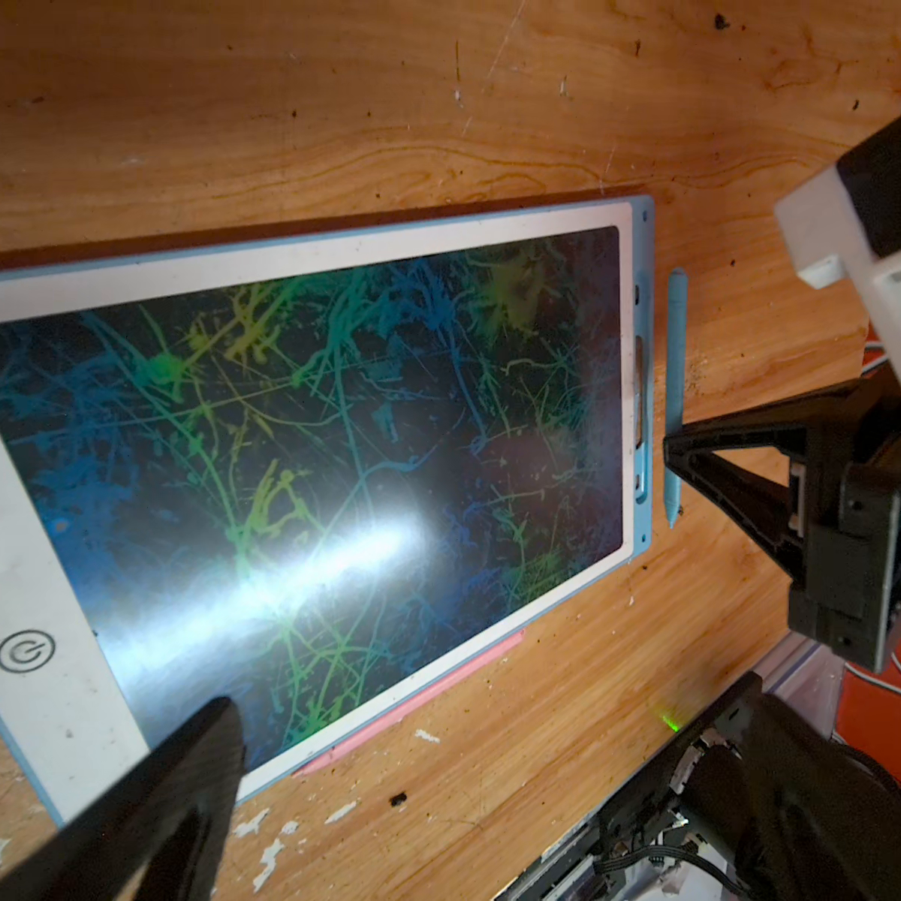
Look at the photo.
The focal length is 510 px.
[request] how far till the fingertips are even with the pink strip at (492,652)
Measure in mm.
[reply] 124 mm.
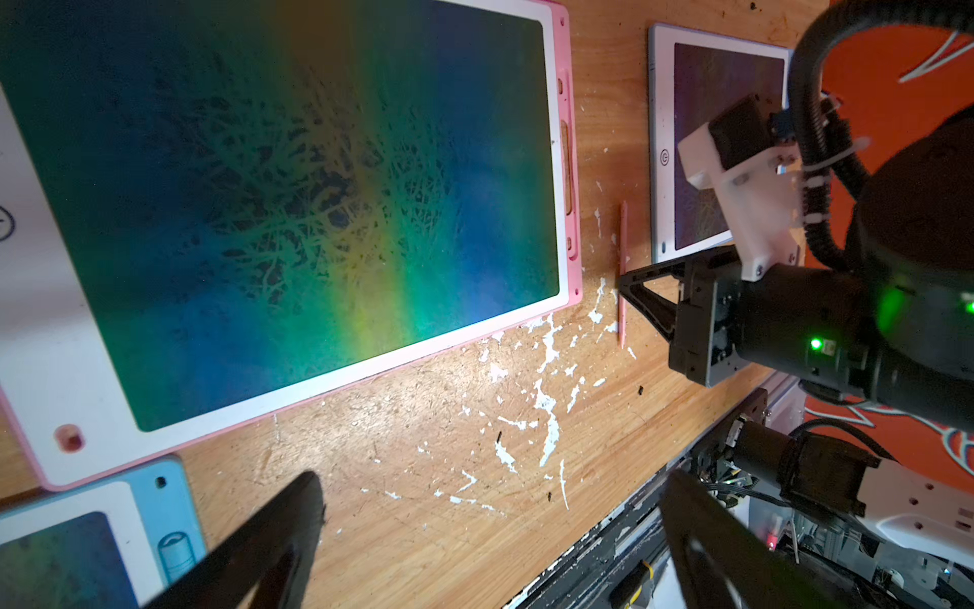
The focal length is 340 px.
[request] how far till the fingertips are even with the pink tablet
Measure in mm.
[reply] 96 mm.
